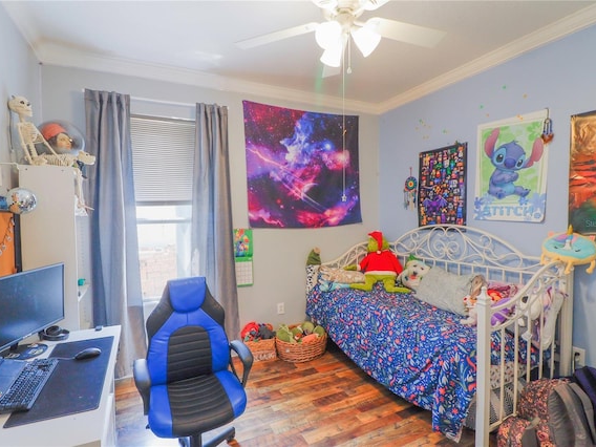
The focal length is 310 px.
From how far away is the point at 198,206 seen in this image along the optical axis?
2673mm

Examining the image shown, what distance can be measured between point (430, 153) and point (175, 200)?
2433mm

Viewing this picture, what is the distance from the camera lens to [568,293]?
1.98 m

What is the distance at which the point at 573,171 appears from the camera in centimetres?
203

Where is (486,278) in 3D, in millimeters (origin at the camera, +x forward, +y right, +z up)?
(2533, 1522, -446)

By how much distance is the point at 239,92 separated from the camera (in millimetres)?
2851

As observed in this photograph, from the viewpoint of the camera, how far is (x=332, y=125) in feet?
10.9

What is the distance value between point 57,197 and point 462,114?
3103 millimetres

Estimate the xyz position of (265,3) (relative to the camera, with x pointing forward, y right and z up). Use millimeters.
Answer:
(1780, -189, 1285)

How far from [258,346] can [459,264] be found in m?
1.93

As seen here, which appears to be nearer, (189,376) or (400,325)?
(189,376)

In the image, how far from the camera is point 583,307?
2006 mm

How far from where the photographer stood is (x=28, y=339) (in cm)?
161

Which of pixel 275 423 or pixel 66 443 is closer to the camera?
pixel 66 443

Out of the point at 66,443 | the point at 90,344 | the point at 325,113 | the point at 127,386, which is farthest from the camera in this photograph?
the point at 325,113

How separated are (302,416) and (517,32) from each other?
2996 mm

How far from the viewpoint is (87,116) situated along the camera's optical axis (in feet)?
7.49

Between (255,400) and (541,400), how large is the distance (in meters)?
1.76

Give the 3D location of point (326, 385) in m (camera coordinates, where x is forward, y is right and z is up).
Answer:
(2.45, 0.23, -1.29)

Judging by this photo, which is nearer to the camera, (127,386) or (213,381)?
(213,381)

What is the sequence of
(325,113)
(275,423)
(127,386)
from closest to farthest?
1. (275,423)
2. (127,386)
3. (325,113)

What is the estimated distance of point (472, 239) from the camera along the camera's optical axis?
2.66m

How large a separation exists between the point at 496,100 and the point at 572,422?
2.16 meters
